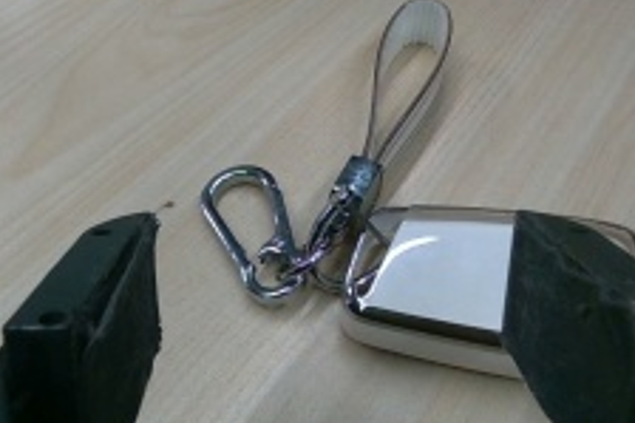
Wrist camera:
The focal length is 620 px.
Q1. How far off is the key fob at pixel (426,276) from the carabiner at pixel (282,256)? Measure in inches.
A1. About 1.4 in, straight-line.

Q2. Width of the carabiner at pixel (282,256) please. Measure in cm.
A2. Maybe 1.8 cm.

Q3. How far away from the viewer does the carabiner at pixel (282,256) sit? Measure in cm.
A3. Somewhere near 15.7 cm.

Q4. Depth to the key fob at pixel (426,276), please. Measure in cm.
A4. Roughly 14.2 cm.

